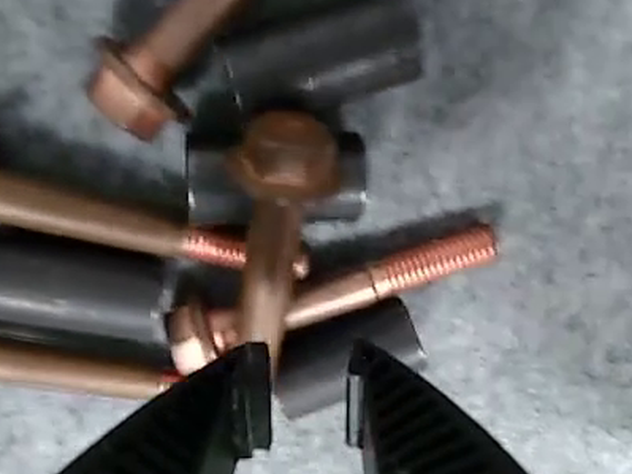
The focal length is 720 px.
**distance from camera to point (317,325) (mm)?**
approximately 164mm

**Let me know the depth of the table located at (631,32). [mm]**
approximately 152mm

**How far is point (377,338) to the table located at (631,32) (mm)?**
approximately 84mm

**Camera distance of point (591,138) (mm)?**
approximately 161mm

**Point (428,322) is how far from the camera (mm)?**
approximately 177mm

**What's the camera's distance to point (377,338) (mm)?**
approximately 161mm

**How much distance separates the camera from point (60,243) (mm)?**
approximately 147mm

